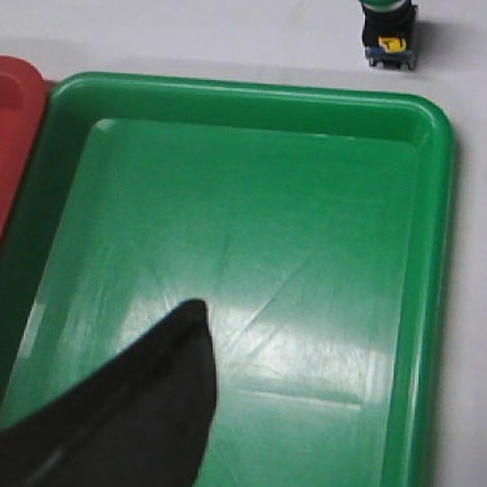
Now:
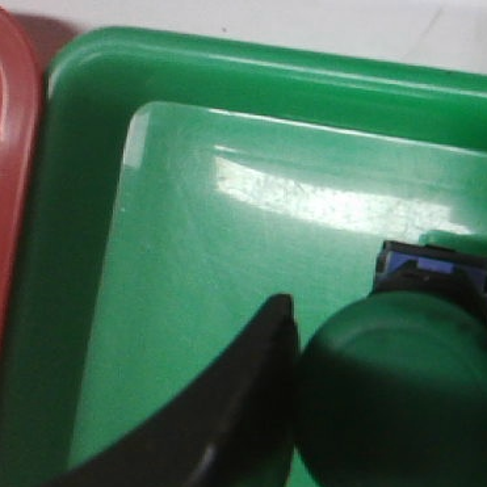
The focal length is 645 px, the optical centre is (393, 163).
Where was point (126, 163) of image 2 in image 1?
[84, 153]
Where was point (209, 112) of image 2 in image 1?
[135, 123]
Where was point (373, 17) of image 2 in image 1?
[228, 73]
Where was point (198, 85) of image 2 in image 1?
[130, 103]
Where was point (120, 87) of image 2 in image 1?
[86, 106]
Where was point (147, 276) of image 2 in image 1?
[89, 212]
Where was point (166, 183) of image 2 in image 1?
[106, 161]
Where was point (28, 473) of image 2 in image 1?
[3, 317]
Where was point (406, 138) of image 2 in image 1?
[242, 128]
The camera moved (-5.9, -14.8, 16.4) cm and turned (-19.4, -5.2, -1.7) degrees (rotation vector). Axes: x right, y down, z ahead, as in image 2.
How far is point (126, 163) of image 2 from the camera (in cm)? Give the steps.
Match in image 1: (84, 153)
Lens distortion: small
Without the rotation = (84, 153) rotated by (19.4, 5.2, 1.7) degrees = (140, -79)
Shift in y = -79 − 163 = -242 px
Pixels from centre = -79 − 163 = -242 px
Depth = (focal length × move down − pixels from centre × move ahead) ÷ shift = (645 × (-14.8) − (-242) × 16.4) ÷ (-242) = (-9546 − (-3968.8)) ÷ (-242) = -5577.2 ÷ (-242) = 23.0 cm
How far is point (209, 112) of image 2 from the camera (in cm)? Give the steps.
Match in image 1: (135, 123)
Lens distortion: small
Without the rotation = (135, 123) rotated by (19.4, 5.2, 1.7) degrees = (187, -112)
Shift in y = -112 − 112 = -224 px
Pixels from centre = -112 − 163 = -275 px
Depth = (focal length × move down − pixels from centre × move ahead) ÷ shift = (645 × (-14.8) − (-275) × 16.4) ÷ (-224) = (-9546 − (-4510)) ÷ (-224) = -5036 ÷ (-224) = 22.5 cm
